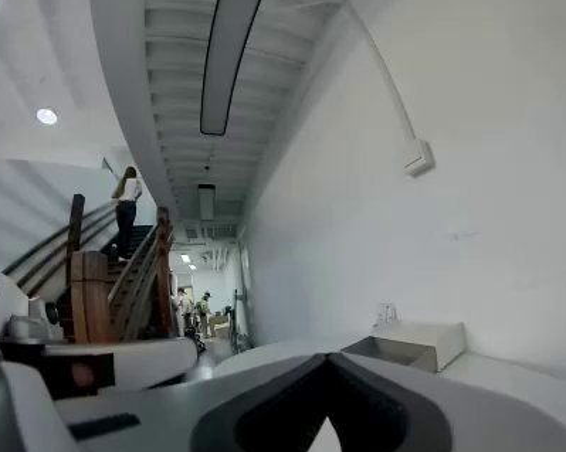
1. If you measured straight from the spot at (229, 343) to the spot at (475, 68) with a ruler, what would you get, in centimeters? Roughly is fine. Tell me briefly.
The spot at (475, 68) lies at a distance from the spot at (229, 343) of about 480 centimeters.
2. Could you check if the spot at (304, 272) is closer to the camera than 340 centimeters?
Yes.
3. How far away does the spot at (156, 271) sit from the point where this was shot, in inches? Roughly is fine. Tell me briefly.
The range from the camera to the spot at (156, 271) is 109 inches.
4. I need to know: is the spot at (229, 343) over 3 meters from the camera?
Yes.
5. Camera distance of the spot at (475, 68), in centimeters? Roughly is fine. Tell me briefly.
From the lens, the spot at (475, 68) is about 36 centimeters away.
